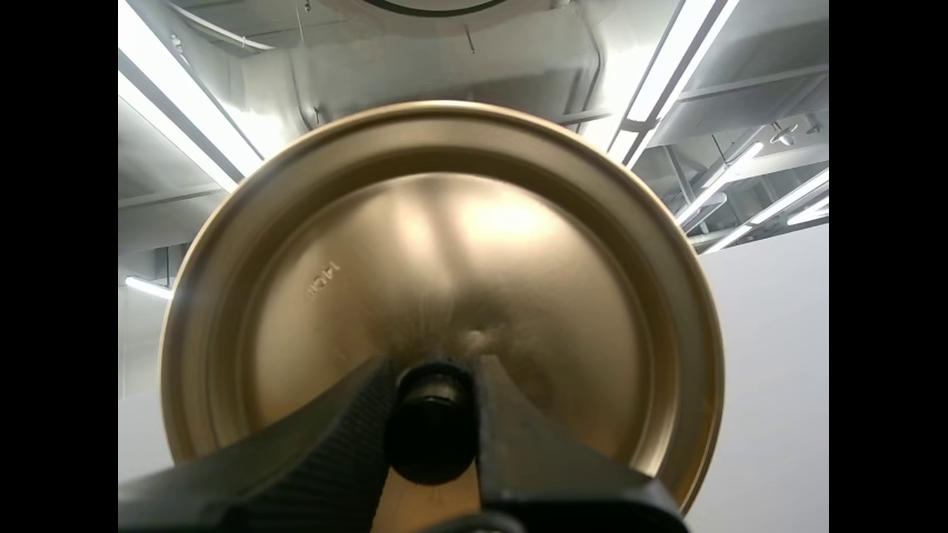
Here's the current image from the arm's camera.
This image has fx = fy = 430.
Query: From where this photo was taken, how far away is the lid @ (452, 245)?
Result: It's 0.15 m away.
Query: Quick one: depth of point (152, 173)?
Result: It's about 1.99 m away.
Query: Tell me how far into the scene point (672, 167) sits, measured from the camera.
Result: It's about 4.03 m away.
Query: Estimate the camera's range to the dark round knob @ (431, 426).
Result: Looks like 0.11 m.
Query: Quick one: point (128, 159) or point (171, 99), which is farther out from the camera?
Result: point (128, 159)
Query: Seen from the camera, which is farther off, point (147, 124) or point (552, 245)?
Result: Point (147, 124), I'd say.
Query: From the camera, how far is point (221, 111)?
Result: Roughly 1.63 m from the viewpoint.
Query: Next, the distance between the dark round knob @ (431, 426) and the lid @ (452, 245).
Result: About 0.06 m apart.
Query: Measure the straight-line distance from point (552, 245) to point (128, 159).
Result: Around 2.38 m, point to point.
